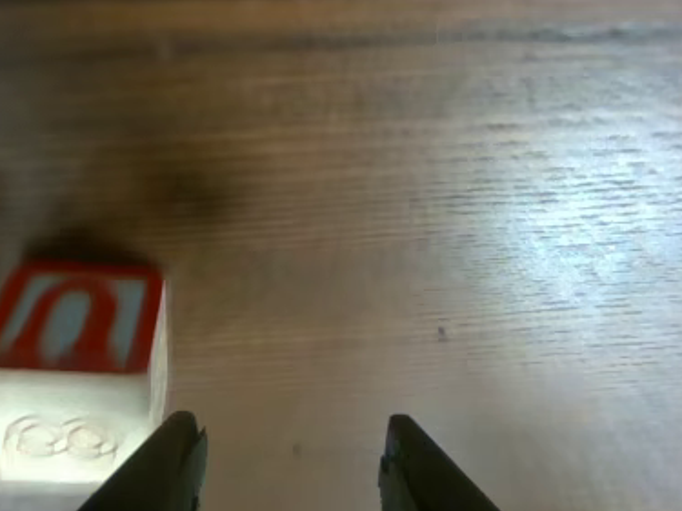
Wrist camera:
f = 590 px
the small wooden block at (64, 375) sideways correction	left 4 cm
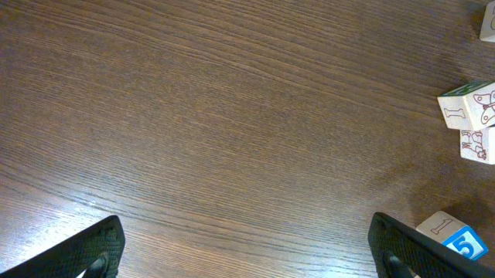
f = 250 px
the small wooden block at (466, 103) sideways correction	right 17 cm
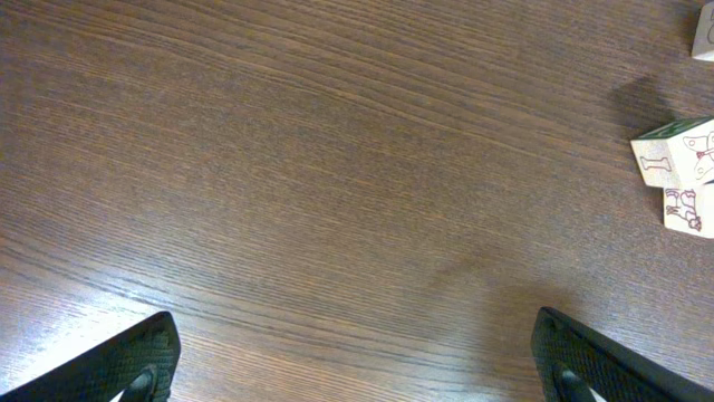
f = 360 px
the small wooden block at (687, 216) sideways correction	right 19 cm
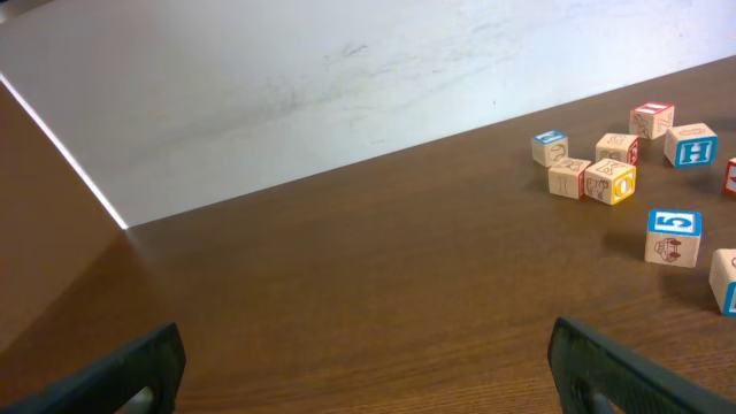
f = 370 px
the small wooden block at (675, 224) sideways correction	right 23 cm
